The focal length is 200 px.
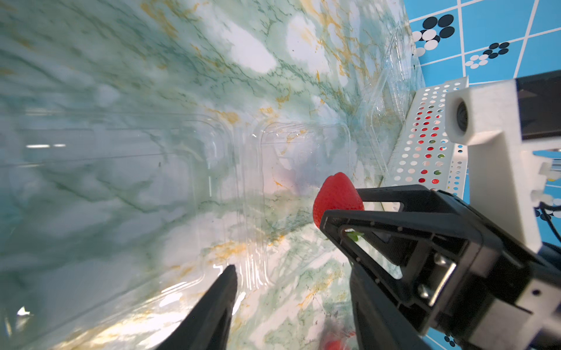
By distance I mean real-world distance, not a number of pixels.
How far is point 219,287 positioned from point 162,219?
0.052m

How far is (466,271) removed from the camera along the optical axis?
0.332 feet

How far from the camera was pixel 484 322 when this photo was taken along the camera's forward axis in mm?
97

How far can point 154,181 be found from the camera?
0.330 ft

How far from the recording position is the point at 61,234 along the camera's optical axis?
0.261 ft

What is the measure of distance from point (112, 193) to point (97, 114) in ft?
0.109

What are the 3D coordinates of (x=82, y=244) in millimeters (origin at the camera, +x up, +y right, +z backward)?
(-32, -89, -84)

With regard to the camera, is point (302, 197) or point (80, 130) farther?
point (302, 197)

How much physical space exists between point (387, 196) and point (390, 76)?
0.758 feet

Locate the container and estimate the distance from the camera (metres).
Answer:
(304, 157), 0.180 metres

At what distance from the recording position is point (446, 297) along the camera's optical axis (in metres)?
0.105

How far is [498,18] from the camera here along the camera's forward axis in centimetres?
35.6

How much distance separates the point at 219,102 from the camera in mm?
122

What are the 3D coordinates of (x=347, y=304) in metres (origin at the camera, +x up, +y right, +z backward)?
(-0.171, 0.076, -0.256)

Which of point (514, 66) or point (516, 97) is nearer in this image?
point (516, 97)

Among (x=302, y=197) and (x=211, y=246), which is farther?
(x=302, y=197)

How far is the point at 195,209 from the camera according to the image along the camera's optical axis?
0.379 feet

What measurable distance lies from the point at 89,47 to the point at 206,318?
11.1 cm
